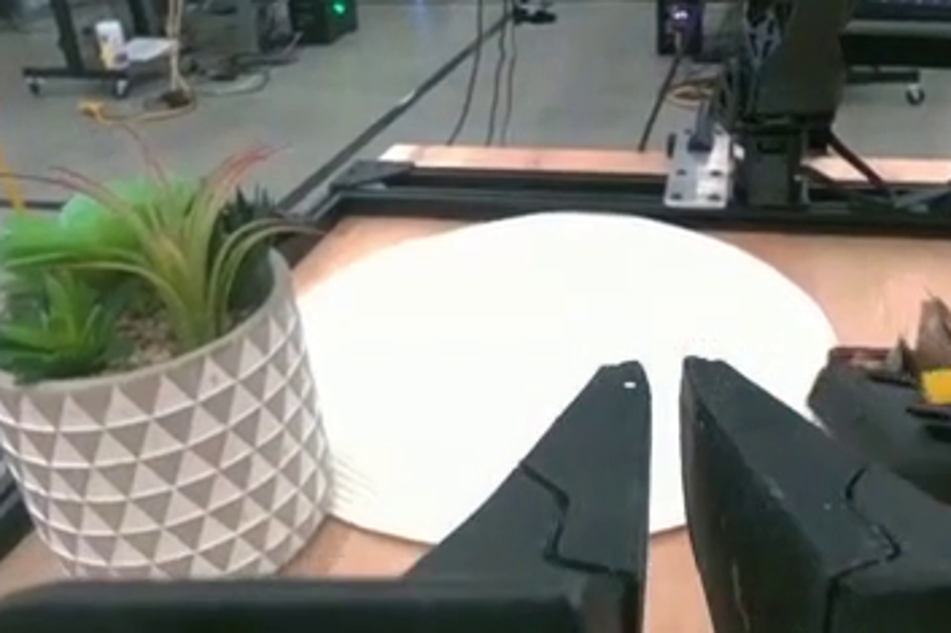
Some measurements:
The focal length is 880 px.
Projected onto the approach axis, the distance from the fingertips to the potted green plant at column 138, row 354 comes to 213 mm.
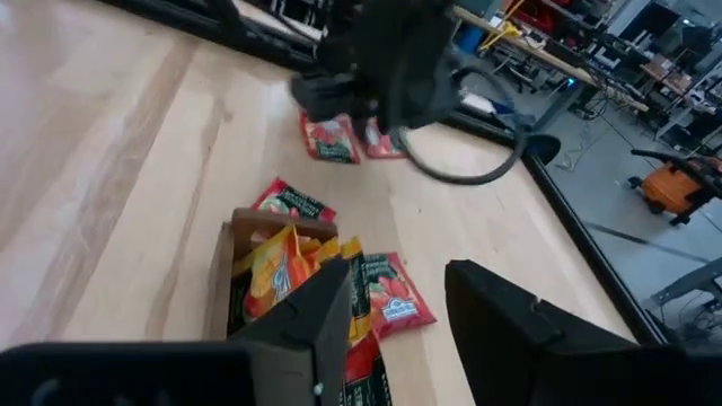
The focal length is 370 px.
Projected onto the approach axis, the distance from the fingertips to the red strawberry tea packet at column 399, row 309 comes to 151 mm.
